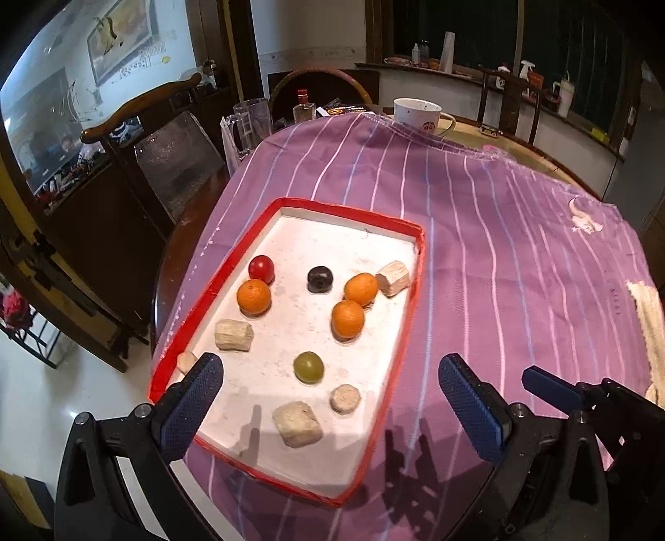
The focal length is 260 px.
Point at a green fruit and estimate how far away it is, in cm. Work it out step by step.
Pixel: (309, 366)
Opposite edges: (293, 368), (324, 368)
Size in the image = 324 − 293 = 31 px
Real size ≈ 2.6 cm
Distance from the camera = focal length × real size ÷ size in the image = 260 × 2.6 ÷ 31 = 21.8 cm
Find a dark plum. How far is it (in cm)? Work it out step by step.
Pixel: (319, 279)
Opposite edges: (306, 279), (333, 279)
Size in the image = 333 − 306 = 27 px
Real size ≈ 2.7 cm
Distance from the camera = focal length × real size ÷ size in the image = 260 × 2.7 ÷ 27 = 26.0 cm
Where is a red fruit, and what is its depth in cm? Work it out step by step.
Pixel: (261, 269)
Opposite edges: (248, 270), (274, 270)
Size in the image = 274 − 248 = 26 px
Real size ≈ 2.9 cm
Distance from the camera = focal length × real size ÷ size in the image = 260 × 2.9 ÷ 26 = 29.0 cm
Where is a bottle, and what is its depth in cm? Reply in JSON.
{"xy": [302, 108], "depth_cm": 56.2}
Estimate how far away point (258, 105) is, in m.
0.44
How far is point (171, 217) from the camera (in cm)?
58.9
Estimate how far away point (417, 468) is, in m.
0.16
